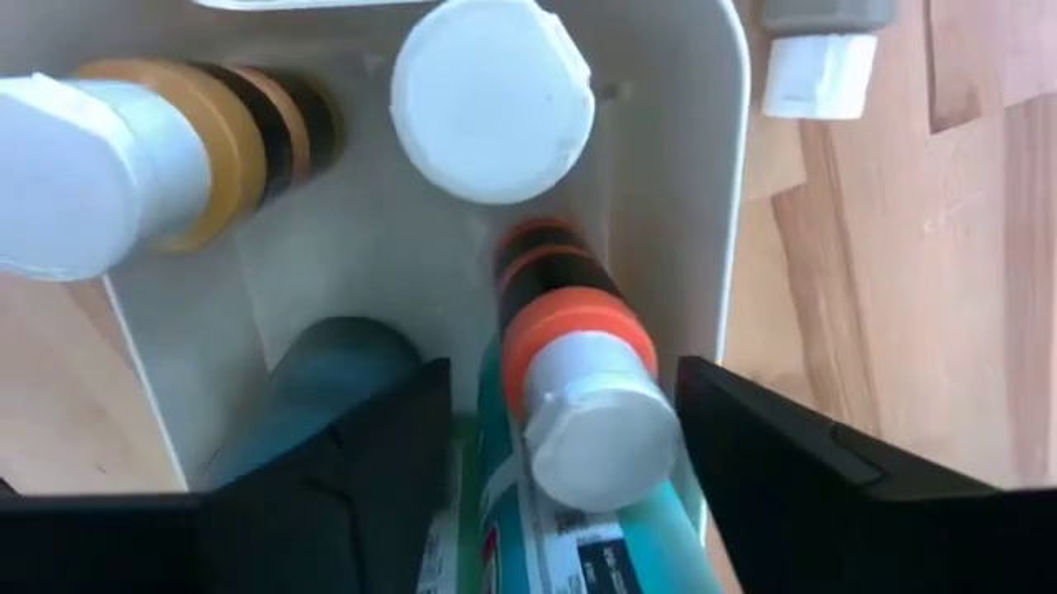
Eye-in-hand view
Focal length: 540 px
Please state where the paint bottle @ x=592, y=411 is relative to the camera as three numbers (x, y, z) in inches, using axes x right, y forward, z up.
(0.4, 3.6, -0.8)
